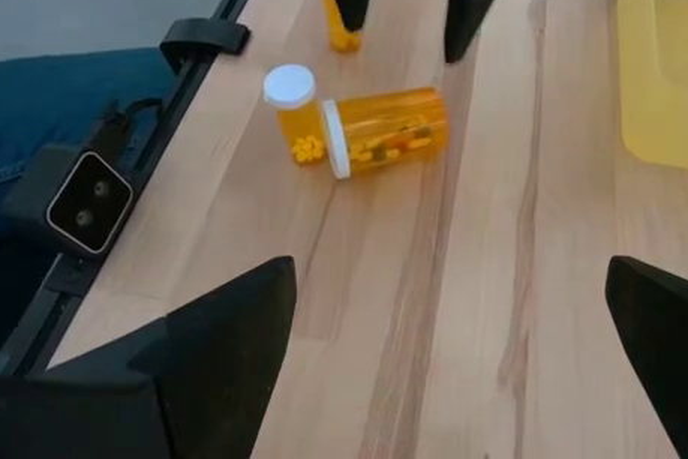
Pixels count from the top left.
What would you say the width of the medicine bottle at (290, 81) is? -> That'd be about 0.8 inches.
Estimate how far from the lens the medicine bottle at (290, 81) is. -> The depth is 9.9 inches.
